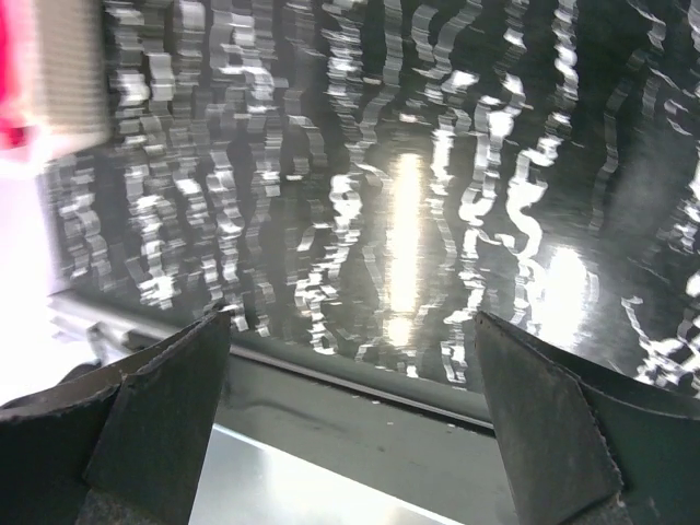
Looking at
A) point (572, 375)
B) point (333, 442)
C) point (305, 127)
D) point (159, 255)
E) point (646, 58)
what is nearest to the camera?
point (572, 375)

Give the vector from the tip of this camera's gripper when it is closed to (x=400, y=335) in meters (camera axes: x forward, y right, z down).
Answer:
(0.293, 0.050, 0.051)

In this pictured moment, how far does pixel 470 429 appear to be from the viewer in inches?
17.08

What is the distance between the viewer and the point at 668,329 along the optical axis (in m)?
0.333

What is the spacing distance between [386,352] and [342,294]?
0.077 m

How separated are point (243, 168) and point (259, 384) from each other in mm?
272

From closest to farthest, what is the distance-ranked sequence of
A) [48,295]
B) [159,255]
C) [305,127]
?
1. [305,127]
2. [159,255]
3. [48,295]

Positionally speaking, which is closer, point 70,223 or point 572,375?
point 572,375

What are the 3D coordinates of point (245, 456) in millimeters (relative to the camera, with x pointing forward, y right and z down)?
(602, -154, 268)

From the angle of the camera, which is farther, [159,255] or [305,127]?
[159,255]

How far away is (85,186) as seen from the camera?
611mm

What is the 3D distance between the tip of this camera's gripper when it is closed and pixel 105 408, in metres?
0.084

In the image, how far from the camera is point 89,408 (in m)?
0.074

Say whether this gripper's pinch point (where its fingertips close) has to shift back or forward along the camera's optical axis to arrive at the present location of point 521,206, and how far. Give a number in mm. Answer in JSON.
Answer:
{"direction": "forward", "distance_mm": 209}

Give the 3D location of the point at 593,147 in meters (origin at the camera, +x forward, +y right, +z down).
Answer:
(0.324, 0.182, -0.092)

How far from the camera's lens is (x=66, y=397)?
8.0 centimetres

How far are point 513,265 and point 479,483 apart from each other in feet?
0.781

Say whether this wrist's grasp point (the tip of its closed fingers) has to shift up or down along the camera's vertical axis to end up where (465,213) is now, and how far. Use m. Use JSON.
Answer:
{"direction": "up", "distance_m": 0.067}

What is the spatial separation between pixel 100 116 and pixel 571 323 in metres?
0.600

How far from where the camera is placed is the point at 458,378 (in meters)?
0.426

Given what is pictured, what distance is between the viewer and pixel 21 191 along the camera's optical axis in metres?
0.685

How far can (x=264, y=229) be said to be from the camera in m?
0.486

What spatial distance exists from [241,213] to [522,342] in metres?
0.429

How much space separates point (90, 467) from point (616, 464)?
0.289 feet

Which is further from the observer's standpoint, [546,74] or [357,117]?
[357,117]

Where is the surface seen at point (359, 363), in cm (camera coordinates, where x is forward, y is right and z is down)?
(47.7, 0.5, 10.7)

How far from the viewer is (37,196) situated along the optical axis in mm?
672
